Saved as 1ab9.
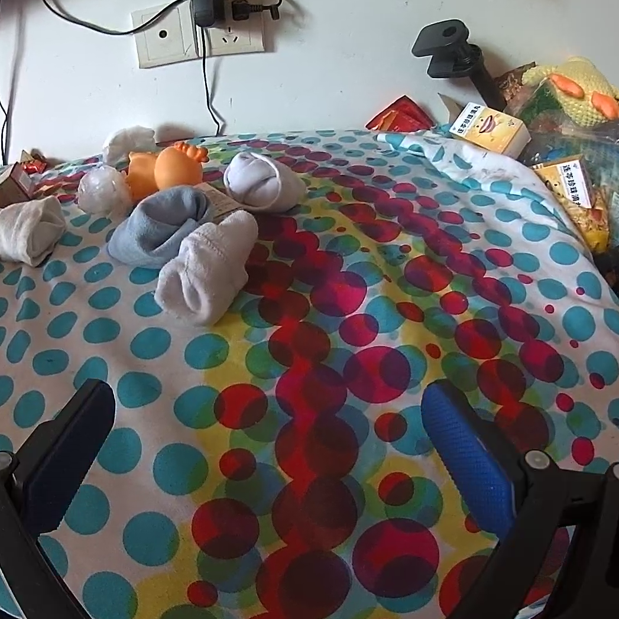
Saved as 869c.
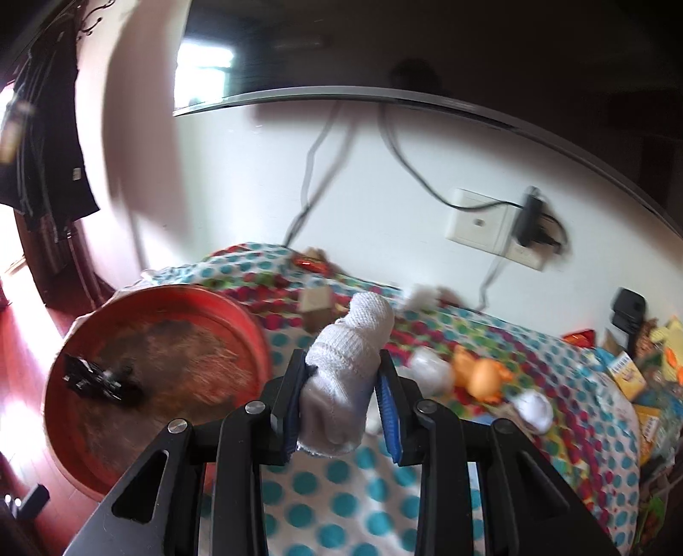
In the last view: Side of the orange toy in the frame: right.
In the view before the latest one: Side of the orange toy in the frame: left.
